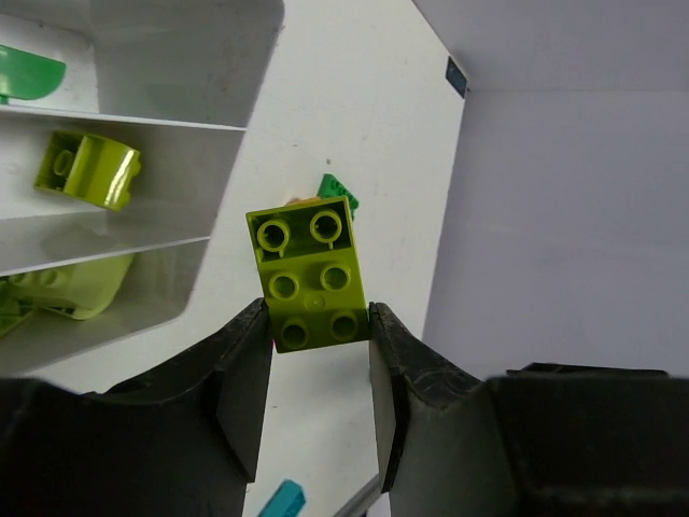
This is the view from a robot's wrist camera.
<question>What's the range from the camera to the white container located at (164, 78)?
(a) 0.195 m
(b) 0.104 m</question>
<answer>a</answer>
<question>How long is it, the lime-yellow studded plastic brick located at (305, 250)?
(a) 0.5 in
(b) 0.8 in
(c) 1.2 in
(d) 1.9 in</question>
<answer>d</answer>
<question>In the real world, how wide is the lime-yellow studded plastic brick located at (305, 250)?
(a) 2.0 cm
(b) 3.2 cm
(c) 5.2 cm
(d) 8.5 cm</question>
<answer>b</answer>
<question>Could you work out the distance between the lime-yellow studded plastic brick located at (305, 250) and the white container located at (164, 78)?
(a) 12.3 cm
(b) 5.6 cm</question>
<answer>a</answer>
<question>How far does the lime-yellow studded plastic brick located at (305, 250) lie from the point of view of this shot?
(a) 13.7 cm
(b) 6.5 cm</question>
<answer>a</answer>
